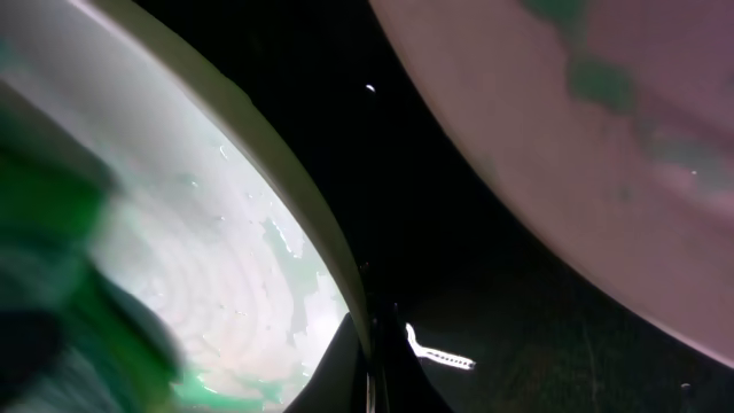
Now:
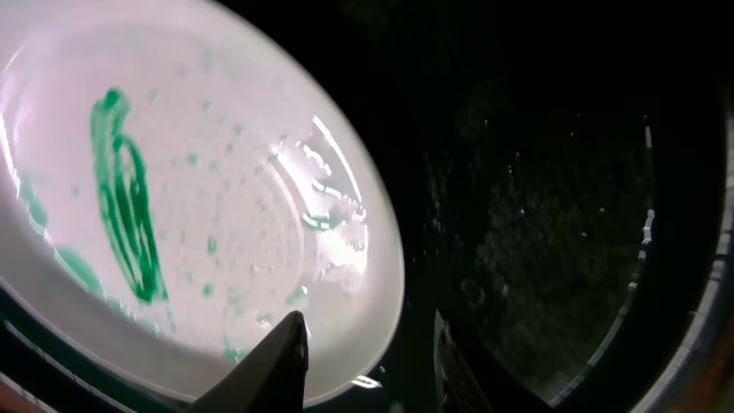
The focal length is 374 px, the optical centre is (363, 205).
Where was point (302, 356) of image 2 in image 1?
on the gripper
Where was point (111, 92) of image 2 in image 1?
out of view
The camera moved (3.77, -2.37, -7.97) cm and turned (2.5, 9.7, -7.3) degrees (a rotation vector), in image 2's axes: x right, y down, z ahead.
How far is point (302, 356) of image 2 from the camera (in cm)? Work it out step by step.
Match in image 1: it moves with the camera, so can't triangulate
Depth ~ 8.8 cm
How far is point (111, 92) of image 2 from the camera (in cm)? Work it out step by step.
Match in image 1: out of view, so can't triangulate
Depth ~ 13.0 cm
